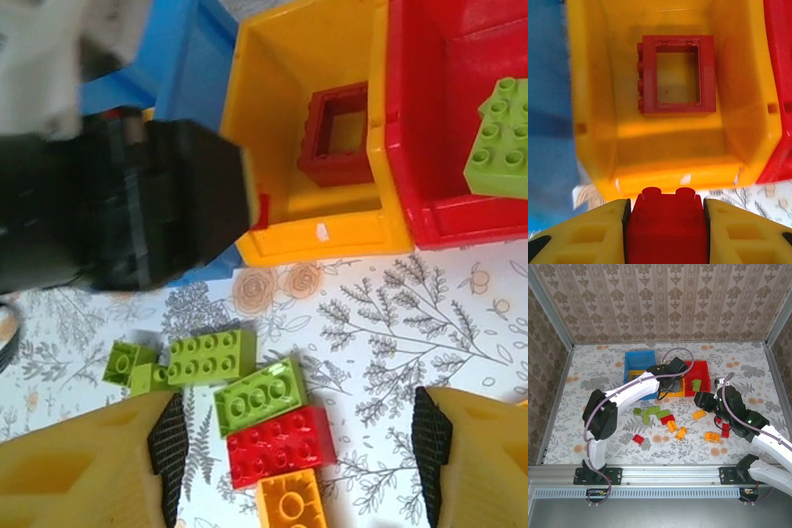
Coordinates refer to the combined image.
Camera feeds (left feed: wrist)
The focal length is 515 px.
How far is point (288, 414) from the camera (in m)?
0.305
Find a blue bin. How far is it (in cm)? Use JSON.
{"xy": [184, 34], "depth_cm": 36.2}
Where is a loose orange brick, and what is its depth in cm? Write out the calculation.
Pixel: (293, 507)
Opposite edges: (258, 510), (320, 500)
Apparent span = √((320 - 258)² + (510 - 500)²) = 63 px
True span ≈ 3.4 cm
Depth = focal length · true span / apparent span = 515 · 3.4 / 63 = 27.8 cm
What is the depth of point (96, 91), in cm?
46.6
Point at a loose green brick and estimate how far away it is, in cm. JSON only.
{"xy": [260, 396], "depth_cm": 33.0}
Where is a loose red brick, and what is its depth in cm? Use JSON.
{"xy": [280, 445], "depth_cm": 29.9}
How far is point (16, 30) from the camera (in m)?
0.199
